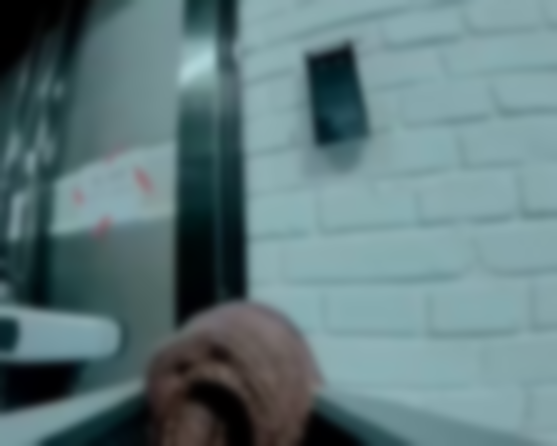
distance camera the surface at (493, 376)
That's 30.5 centimetres.

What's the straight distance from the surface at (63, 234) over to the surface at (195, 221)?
About 77.0 centimetres apart.

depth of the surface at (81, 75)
Somewhere near 100.7 centimetres.

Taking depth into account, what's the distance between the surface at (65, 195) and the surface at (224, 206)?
Estimated: 83.4 centimetres.

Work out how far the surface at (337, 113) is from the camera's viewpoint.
39.0 centimetres or so.

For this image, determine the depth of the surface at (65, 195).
Somewhere near 91.0 centimetres.

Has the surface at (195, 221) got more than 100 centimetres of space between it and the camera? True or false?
false

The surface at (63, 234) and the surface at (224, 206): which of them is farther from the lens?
That would be the surface at (63, 234).

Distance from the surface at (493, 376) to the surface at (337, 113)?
Just about 37.5 centimetres.

